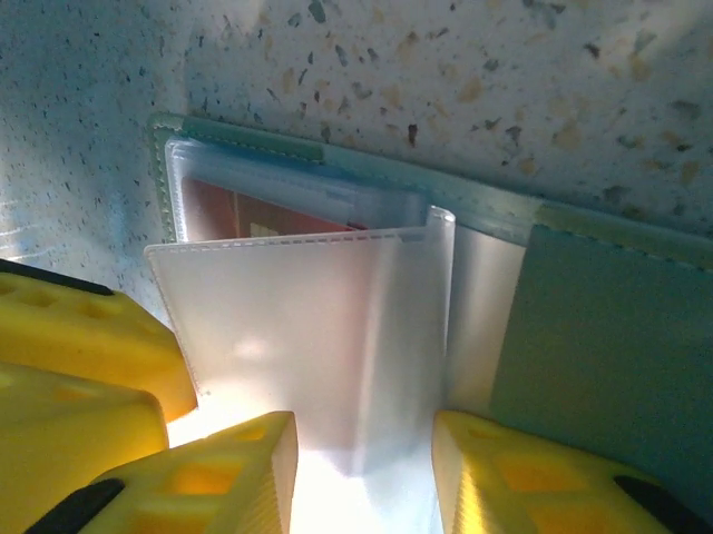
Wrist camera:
**For this image, is the camera closer to the point at (670,431) or not, when compared with the point at (186,280)? Write 1 for yes and 0 for no.**
1

**Is it the case that the point at (119,230) is closer to the camera than the point at (253,68)? Write 1 for yes and 0 for no.**
0

**depth from camera for the point at (184,359)**
The depth is 3.9 inches.

**Compute the depth of the point at (188,359) in camera coordinates.**
The camera is 3.8 inches from the point at (188,359).

**how far is the point at (186,280) from the point at (670,431) in real life**
They're about 3.4 inches apart.

**Work out how far the point at (390,142) is from the camera's viewpoint.**
Looks like 3.1 inches.

